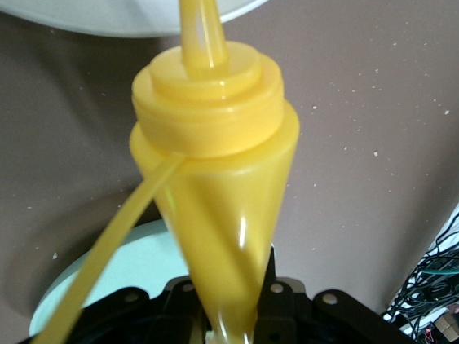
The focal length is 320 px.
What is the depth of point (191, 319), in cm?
9.3
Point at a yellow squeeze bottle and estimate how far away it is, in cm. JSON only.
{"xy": [210, 107], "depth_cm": 8.0}
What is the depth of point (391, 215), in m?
0.44
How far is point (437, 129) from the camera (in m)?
0.34
